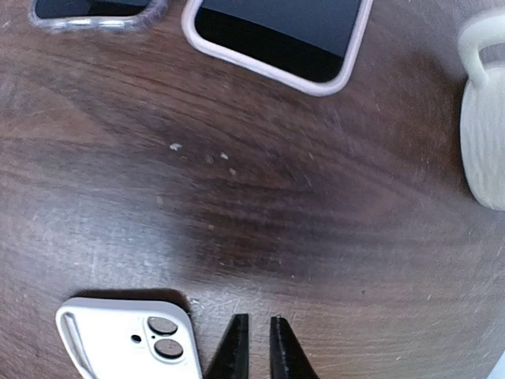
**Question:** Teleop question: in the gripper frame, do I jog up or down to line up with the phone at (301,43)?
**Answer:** up

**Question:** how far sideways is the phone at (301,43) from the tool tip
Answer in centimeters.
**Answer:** right 1.8 cm

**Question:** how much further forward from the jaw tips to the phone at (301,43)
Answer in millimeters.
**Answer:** about 58 mm

